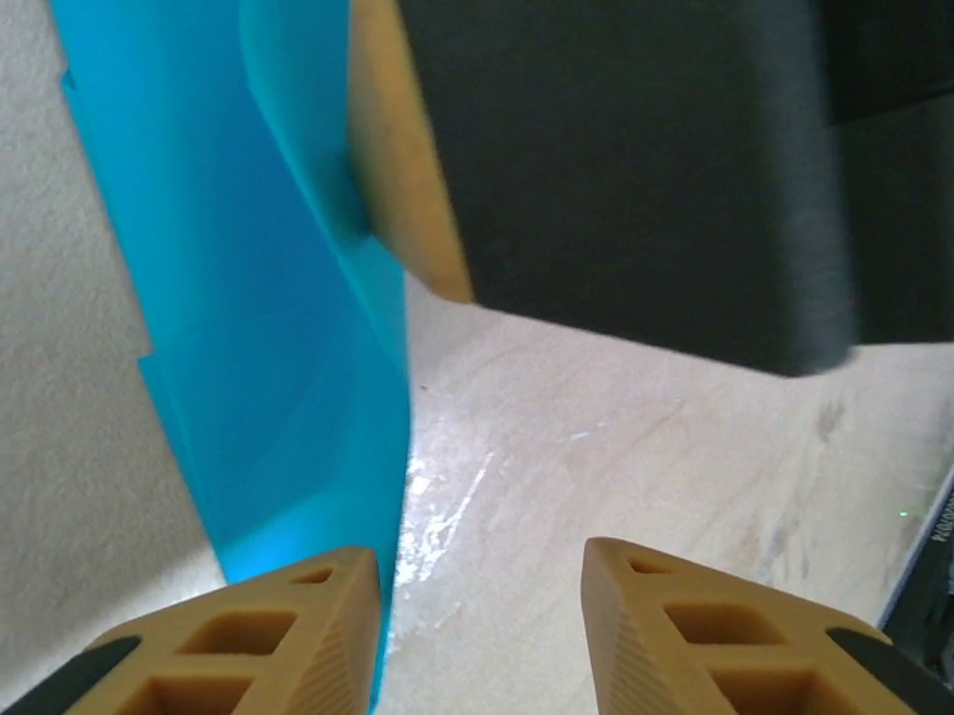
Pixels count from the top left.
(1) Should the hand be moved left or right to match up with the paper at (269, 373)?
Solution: Left.
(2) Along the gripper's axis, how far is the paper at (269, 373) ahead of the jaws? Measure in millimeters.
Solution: 27 millimeters.
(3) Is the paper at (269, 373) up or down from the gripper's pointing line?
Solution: Up.
